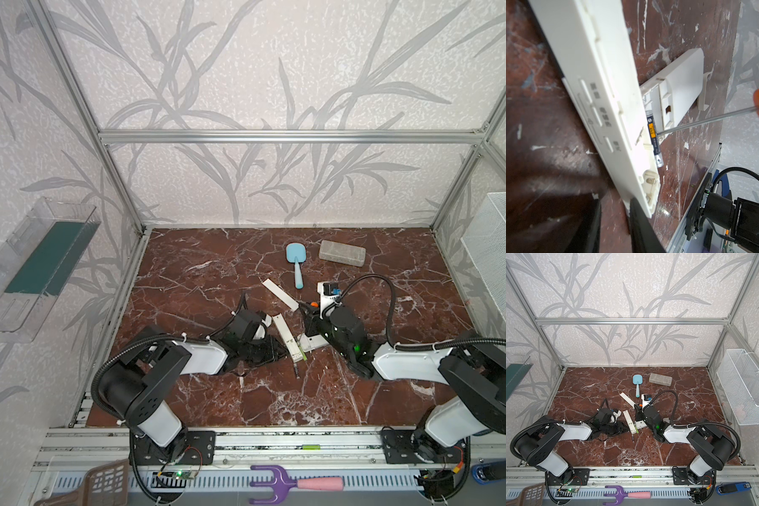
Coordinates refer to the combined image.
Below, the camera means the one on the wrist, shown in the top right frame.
My fingers vs the shorter remote at <675, 83>: how far apart, left to right?
[A] 5.4 centimeters to the right
[B] 5.4 centimeters to the left
[A]
Teleop check — nudging the hand 3.2 centimeters forward, would it still be short of the shorter remote at <675, 83>?
[A] Yes
[B] No
[A]
Vertical offset of the shorter remote at <675, 83> w.r.t. gripper axis, end-effector frame.
[A] 6.3 centimeters up
[B] 6.3 centimeters down
[A]
